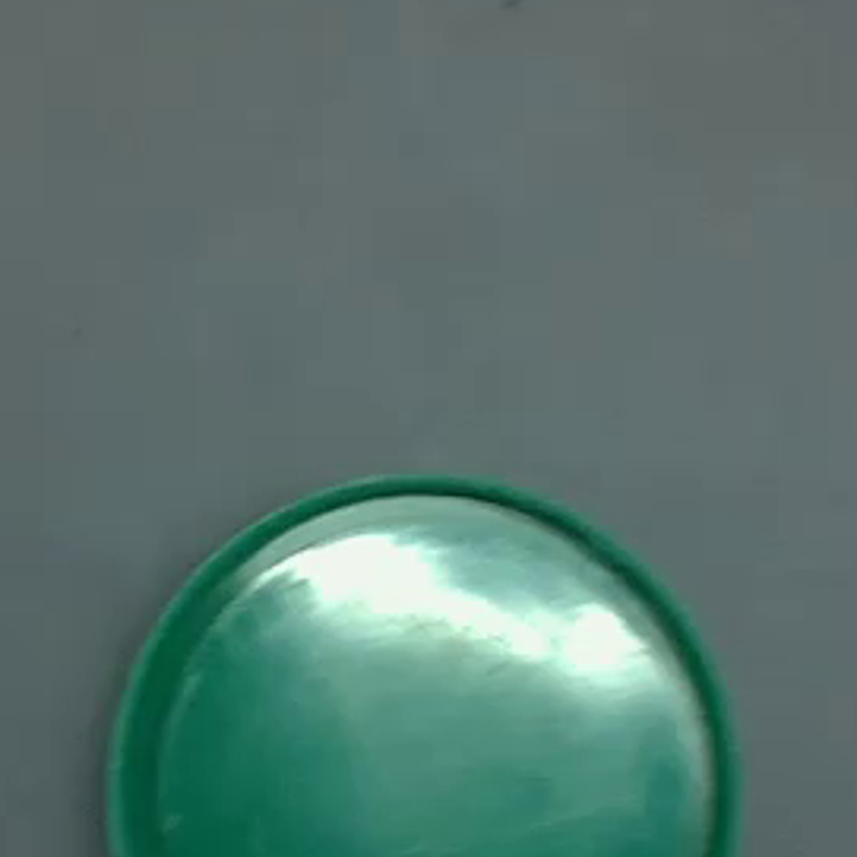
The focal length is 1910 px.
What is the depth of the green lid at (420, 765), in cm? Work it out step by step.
Physical span ≈ 8.8 cm
Edges: (108, 795), (728, 736)
Span in the image = √((728 − 108)² + (795 − 736)²) = 623 px
Depth = focal length × physical span ÷ span in the image = 1910 × 8.8 ÷ 623 = 27.0 cm
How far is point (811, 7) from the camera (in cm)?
29.0
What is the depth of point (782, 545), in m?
0.28
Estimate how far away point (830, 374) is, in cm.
28.5
